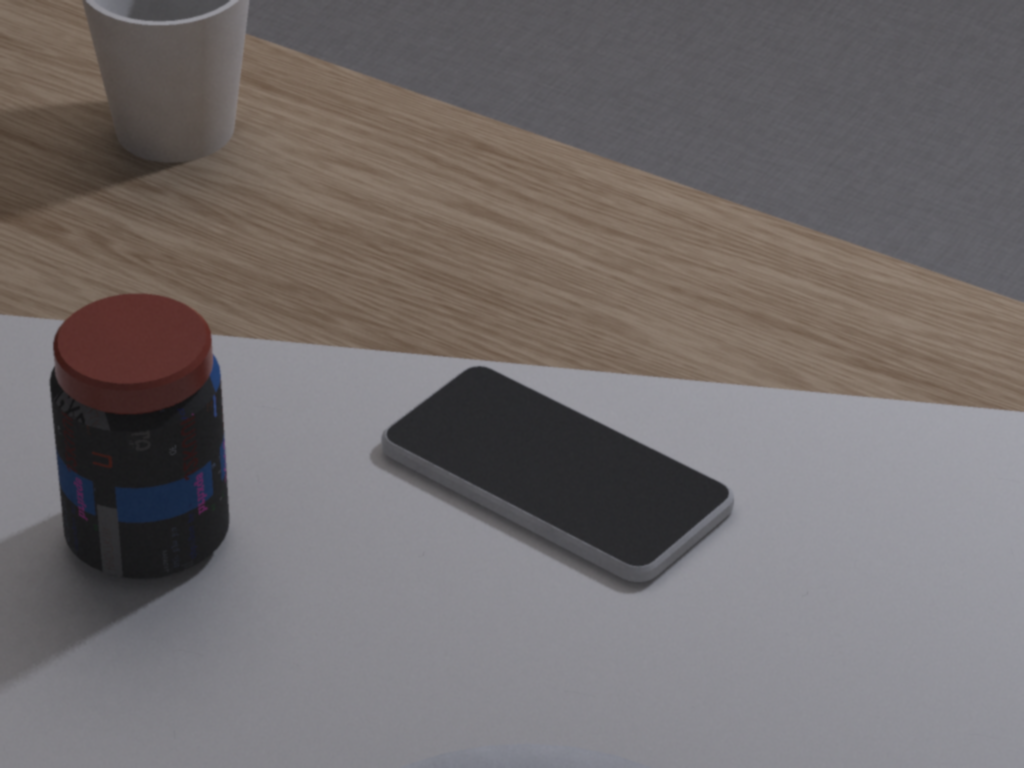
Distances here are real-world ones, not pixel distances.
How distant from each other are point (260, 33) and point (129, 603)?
184.1 centimetres

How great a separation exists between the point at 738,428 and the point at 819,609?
4.62 inches

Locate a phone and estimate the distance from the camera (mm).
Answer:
(558, 473), 1562 mm

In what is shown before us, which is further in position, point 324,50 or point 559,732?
point 324,50

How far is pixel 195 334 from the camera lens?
4.867ft

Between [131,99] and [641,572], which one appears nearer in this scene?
[641,572]

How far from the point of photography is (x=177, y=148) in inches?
68.75

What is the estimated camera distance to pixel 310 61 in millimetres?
1818

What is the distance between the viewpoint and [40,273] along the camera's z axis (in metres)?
1.685

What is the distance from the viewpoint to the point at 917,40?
10.826 feet

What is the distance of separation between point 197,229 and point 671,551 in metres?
0.309

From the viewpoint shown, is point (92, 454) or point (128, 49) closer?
point (92, 454)

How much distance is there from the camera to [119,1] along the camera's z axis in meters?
1.756

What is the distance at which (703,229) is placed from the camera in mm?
1711

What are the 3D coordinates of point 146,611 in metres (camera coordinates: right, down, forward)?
(-0.145, 0.090, 1.507)

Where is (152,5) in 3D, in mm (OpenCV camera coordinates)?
(-167, -175, 1767)

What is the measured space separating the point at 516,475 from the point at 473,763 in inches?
7.03

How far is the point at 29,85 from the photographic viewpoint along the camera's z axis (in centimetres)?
180.2
